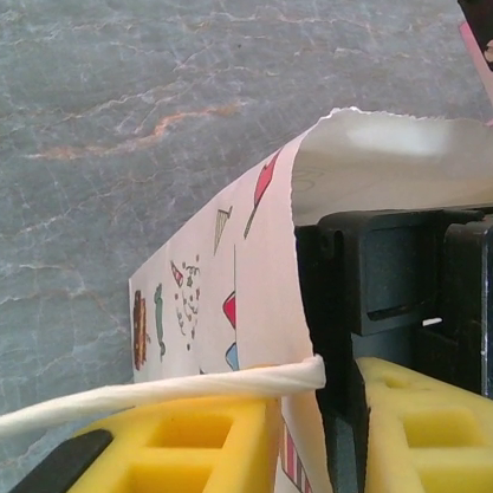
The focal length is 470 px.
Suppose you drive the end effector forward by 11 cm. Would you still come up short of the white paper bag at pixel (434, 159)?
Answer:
No.
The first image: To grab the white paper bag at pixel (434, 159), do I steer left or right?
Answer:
Right.
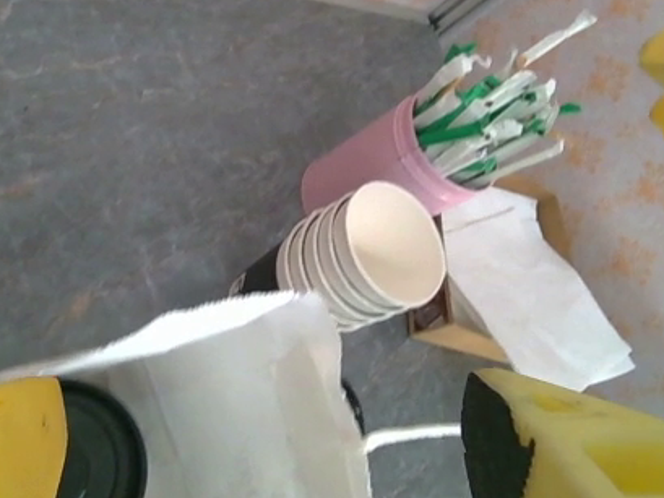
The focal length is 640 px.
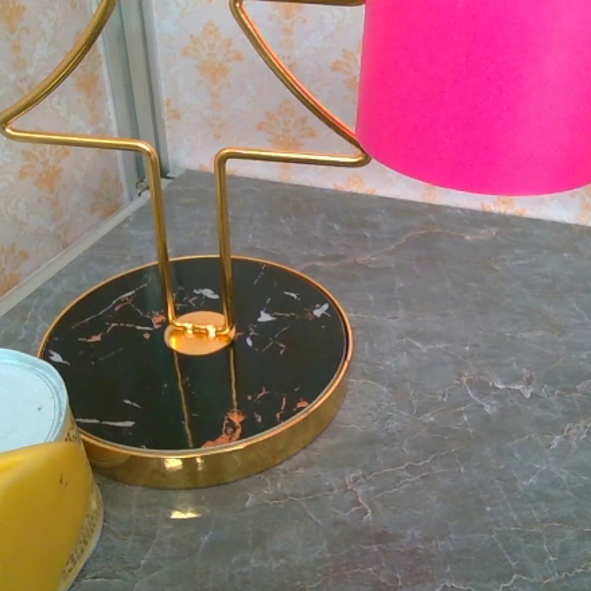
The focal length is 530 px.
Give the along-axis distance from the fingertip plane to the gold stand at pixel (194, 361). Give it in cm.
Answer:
13.9 cm.
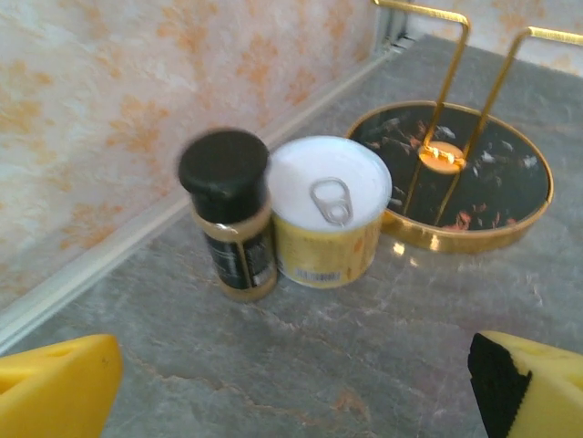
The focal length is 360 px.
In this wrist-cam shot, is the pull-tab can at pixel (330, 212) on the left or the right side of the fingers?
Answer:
Right.
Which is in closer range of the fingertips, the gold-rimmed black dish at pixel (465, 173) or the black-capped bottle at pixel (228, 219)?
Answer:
The black-capped bottle.
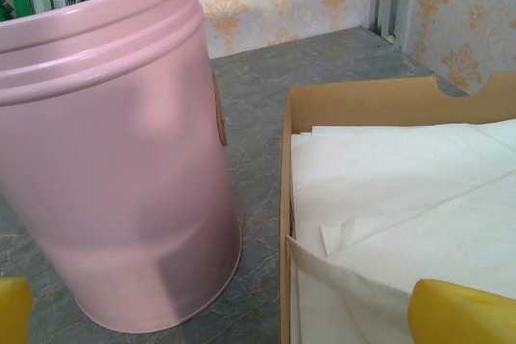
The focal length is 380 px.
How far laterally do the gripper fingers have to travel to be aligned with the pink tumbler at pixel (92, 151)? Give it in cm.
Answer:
Left: 4.2 cm.
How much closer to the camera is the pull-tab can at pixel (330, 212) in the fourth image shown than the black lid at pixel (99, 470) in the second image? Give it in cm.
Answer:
10.3 cm.
